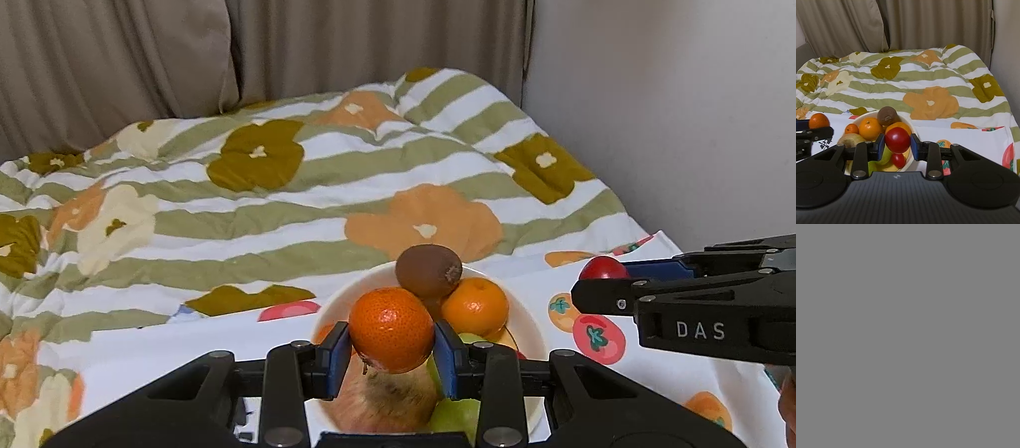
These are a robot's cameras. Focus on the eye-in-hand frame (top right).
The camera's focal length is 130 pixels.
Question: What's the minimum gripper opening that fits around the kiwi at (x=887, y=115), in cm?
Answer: Maybe 4.8 cm.

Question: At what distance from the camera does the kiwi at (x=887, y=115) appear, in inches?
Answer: The depth is 11.2 in.

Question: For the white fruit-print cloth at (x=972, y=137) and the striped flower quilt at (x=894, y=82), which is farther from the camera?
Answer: Probably the striped flower quilt.

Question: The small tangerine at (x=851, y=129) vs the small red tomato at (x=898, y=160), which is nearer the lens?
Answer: Pretty sure it's the small red tomato.

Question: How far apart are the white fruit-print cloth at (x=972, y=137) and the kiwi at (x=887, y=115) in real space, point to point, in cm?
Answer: That's roughly 21.9 cm.

